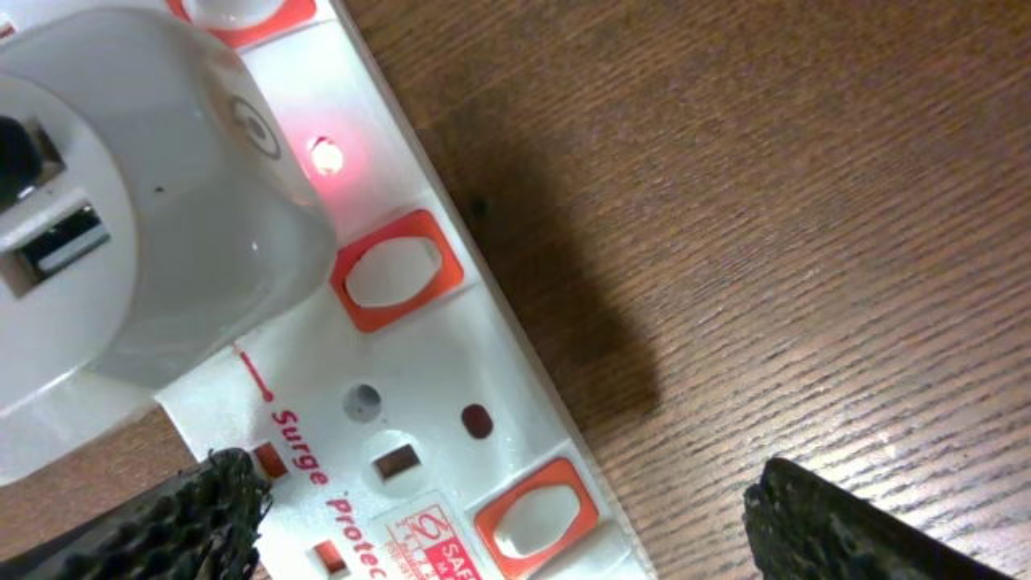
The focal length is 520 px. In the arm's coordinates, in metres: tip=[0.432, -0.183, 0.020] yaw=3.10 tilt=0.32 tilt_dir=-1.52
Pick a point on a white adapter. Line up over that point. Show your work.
White adapter: at (169, 239)
Where the gripper would land: (510, 468)
Offset right in the image ≈ -0.044 m
Offset up in the image ≈ 0.043 m
Image right, in the arm's axes = (cos(yaw), sin(yaw)) = (cos(3.10), sin(3.10)) = (-0.999, 0.042)
Image up, in the arm's axes = (-sin(yaw), cos(yaw)) = (-0.042, -0.999)
Move = offset right × image right + offset up × image up = -0.044 × (-0.999, 0.042) + 0.043 × (-0.042, -0.999) = (0.042, -0.045) m
Target = tip + move = (0.432, -0.183) + (0.042, -0.045) = (0.474, -0.228) m
Length of the move = √(0.042² + (-0.045)²) = 0.062 m
Lined up already (within 0.02 m)? 0.062 ≥ 0.02, so no
